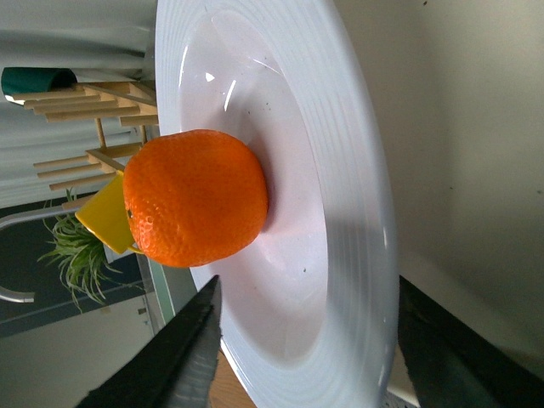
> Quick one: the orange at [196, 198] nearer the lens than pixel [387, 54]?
no
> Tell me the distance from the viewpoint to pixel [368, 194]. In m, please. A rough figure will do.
0.07 m
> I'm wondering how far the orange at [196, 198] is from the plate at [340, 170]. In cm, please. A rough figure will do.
8 cm
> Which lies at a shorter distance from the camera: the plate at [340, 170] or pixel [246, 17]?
the plate at [340, 170]
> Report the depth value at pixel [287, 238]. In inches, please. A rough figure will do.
6 in
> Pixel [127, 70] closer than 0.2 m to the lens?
no
